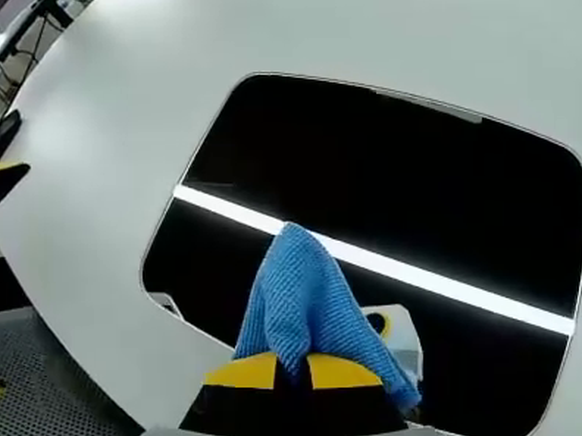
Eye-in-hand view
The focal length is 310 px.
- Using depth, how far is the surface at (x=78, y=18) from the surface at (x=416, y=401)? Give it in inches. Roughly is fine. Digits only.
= 34
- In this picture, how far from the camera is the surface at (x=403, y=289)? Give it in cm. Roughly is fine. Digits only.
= 13
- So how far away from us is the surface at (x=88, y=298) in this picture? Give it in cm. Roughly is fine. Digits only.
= 18
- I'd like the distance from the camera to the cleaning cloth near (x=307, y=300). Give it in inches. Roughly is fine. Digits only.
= 4
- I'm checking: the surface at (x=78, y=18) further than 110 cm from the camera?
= no
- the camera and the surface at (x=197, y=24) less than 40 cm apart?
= yes
